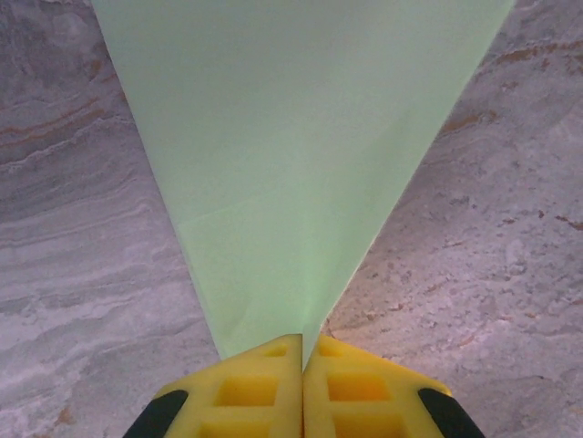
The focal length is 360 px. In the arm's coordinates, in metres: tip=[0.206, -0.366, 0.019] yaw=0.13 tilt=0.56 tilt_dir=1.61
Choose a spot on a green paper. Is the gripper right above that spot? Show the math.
Green paper: at (290, 116)
Spot straight below the gripper: (300, 351)
Offset right in the picture ~ -0.002 m
Offset up in the picture ~ 0.064 m
Picture right, in the arm's axes = (cos(yaw), sin(yaw)) = (cos(0.13), sin(0.13)) = (0.992, 0.130)
Picture up, in the arm's axes = (-sin(yaw), cos(yaw)) = (-0.130, 0.992)
Move = offset right * picture right + offset up * picture up = -0.002 * (0.992, 0.130) + 0.064 * (-0.130, 0.992) = (-0.010, 0.063) m
Target = tip + move = (0.206, -0.366) + (-0.010, 0.063) = (0.196, -0.303) m
Length of the move = sqrt((-0.010)**2 + 0.063**2) = 0.064 m
Lined up (within 0.02 m)? 0.064 >= 0.02, so no
